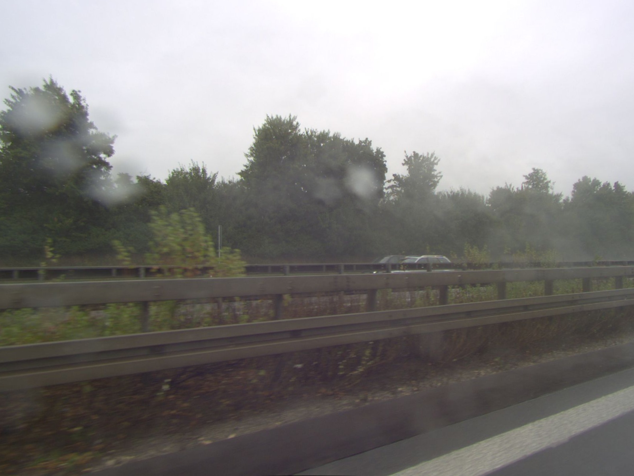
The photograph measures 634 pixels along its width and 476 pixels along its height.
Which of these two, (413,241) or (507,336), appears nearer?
(507,336)

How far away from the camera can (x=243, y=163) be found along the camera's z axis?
35872 millimetres

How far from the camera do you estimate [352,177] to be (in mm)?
36241

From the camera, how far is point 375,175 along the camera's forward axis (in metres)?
36.1

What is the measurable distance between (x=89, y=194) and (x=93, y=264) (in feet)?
68.5

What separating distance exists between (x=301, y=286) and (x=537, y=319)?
432 centimetres

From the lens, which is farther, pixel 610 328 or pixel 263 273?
pixel 610 328

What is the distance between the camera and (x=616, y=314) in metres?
7.60

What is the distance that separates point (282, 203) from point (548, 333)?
1036 inches

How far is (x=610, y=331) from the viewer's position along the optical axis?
7092 millimetres

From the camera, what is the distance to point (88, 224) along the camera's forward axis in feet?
81.7

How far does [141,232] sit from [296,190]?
12351 mm

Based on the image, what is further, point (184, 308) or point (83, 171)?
point (83, 171)

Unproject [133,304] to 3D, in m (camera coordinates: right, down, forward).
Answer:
(-1.65, 0.58, 3.49)

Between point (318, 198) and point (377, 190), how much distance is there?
6309 mm

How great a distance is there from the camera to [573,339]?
6476mm

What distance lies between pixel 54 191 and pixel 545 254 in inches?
1051

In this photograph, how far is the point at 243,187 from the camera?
31476mm

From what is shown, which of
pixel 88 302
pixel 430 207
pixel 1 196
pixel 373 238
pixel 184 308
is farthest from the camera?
pixel 430 207

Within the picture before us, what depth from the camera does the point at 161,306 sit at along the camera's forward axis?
12.4 feet

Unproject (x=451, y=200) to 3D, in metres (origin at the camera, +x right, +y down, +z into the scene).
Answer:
(15.68, -4.25, 45.73)

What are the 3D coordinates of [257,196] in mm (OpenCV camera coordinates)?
(-4813, -3209, 31762)

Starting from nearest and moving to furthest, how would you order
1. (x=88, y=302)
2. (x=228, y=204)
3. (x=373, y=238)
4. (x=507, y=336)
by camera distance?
(x=88, y=302) < (x=507, y=336) < (x=228, y=204) < (x=373, y=238)
